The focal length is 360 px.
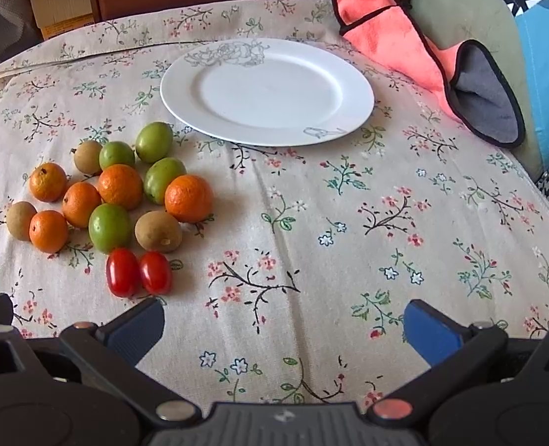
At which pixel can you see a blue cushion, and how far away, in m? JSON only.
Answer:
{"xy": [535, 11], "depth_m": 0.246}

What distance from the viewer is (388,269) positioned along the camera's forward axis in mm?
233

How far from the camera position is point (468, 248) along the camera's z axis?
24.6cm

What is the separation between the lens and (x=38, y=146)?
0.961 feet

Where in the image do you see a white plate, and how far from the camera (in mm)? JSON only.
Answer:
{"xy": [267, 92], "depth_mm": 340}

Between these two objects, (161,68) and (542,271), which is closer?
(542,271)

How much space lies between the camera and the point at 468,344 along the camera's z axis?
74mm

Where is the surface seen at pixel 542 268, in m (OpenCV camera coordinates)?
(0.216, 0.038, 0.239)

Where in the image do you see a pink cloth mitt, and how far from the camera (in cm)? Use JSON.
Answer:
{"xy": [417, 45], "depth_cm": 38.0}

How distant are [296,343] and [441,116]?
0.968ft

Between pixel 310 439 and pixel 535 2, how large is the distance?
0.400 metres

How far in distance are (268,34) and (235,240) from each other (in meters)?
0.317

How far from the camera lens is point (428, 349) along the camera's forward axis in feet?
0.341

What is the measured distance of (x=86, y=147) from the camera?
25.7 cm

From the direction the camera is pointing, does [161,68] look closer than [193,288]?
No

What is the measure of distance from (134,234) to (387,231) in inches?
6.83

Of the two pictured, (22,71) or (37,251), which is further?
(22,71)

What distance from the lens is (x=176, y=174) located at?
0.801 ft

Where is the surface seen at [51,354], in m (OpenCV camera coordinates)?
(-0.054, 0.032, 0.073)

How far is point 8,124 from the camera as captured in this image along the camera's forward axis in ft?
1.014
